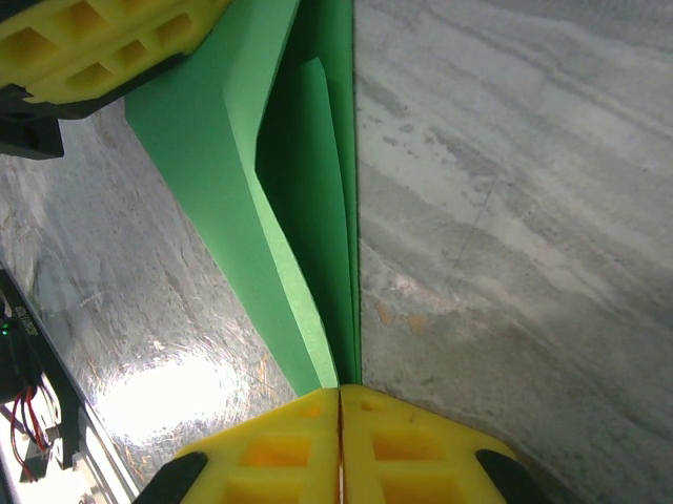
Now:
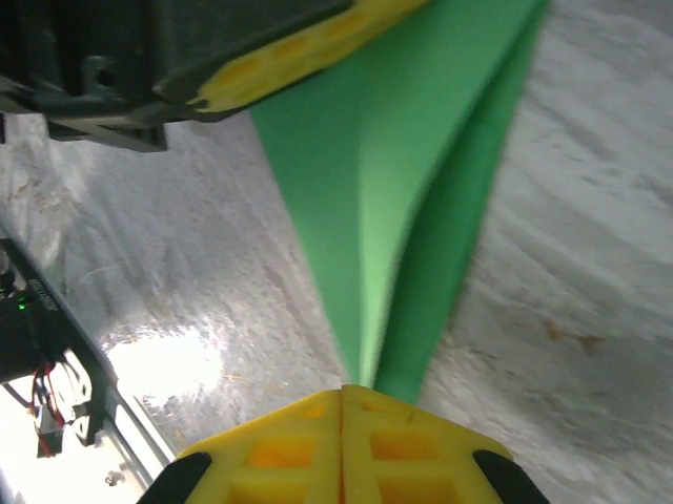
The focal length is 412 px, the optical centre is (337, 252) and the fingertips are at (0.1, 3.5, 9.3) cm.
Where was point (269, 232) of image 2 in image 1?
[165, 236]
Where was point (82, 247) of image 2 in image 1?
[48, 270]
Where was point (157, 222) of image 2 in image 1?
[92, 238]
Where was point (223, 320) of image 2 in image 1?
[144, 331]
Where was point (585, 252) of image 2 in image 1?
[397, 221]
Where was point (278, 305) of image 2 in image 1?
[179, 310]
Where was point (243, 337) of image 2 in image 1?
[160, 346]
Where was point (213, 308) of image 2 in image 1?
[137, 319]
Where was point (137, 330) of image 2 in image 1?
[90, 348]
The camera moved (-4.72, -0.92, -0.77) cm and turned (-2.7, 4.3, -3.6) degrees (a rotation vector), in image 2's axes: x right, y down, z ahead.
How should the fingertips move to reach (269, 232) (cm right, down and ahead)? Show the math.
In image 1: (165, 236)
Lens distortion: small
With the camera's turn undone = (165, 236) rotated by (2.7, -4.3, 3.6) degrees = (129, 203)
Shift in x = 129 − 269 = -140 px
Pixels from centre = 129 − 337 = -208 px
Depth = (focal length × move right − pixels from centre × move ahead) ÷ shift = (412 × (-4.72) − (-208) × (-0.77)) ÷ (-140) = (-1944.64 − 160.16) ÷ (-140) = -2104.8 ÷ (-140) = 15.0 cm
Right of the camera = (x − centre x) × depth ÷ focal length = (269 − 337) × 15.0 ÷ 412 = -2.5 cm
Down from the camera = (y − centre y) × depth ÷ focal length = (232 − 252) × 15.0 ÷ 412 = -0.7 cm
From the fingertips = (right, down, depth) − fingertips = (-2.5, -0.7, 15.0) − (0.1, 3.5, 9.3) = (-2.6, -4.2, 5.7) cm
Between the fingers? no
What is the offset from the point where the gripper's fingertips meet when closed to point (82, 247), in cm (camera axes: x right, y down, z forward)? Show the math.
In image 1: (48, 270)
Lens distortion: small
With the camera's turn undone = (48, 270) rotated by (2.7, -4.3, 3.6) degrees = (-1, 231)
Shift in x = -1 − 82 = -83 px
Pixels from centre = -1 − 337 = -338 px
Depth = (focal length × move right − pixels from centre × move ahead) ÷ shift = (412 × (-4.72) − (-338) × (-0.77)) ÷ (-83) = (-1944.64 − 260.26) ÷ (-83) = -2204.9 ÷ (-83) = 26.6 cm
Right of the camera ≈ -16.7 cm
Down from the camera ≈ -0.3 cm
From the fingertips = (right, down, depth) − fingertips = (-16.7, -0.3, 26.6) − (0.1, 3.5, 9.3) = (-16.8, -3.8, 17.3) cm
Between the fingers? no
